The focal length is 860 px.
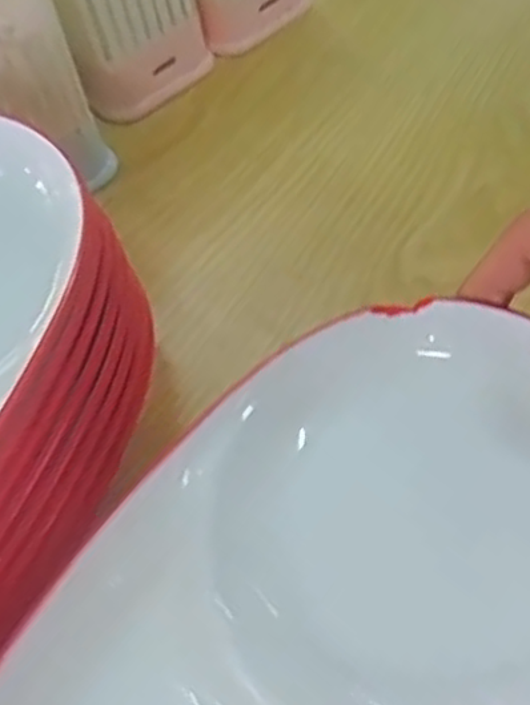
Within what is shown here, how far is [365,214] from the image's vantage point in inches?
17.03

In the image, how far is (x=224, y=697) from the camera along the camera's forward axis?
0.898ft

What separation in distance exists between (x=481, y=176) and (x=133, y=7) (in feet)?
0.650

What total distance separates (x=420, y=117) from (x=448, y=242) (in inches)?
3.77

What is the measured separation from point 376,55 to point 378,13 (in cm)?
3.4

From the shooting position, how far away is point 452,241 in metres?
0.411

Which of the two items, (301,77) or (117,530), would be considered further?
(301,77)

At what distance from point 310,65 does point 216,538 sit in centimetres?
31.4

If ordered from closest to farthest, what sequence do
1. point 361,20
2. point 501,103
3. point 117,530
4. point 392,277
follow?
point 117,530 < point 392,277 < point 501,103 < point 361,20

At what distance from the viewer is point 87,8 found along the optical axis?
16.59 inches

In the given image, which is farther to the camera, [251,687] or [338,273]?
[338,273]

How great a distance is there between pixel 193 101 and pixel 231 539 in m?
0.288

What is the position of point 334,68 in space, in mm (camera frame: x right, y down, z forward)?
(41, -166, 488)

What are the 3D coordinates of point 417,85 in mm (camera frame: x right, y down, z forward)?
(88, -154, 479)

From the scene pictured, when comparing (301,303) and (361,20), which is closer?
(301,303)

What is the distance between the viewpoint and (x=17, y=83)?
15.21 inches

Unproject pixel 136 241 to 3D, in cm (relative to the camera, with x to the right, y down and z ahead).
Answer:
(-6.5, -5.8, 44.8)

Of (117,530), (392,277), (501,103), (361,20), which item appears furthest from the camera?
(361,20)

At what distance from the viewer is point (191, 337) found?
424 mm

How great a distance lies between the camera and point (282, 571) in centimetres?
28.2

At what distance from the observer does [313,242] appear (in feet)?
1.414

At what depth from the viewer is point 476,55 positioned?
492 mm

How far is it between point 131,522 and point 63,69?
0.763 ft
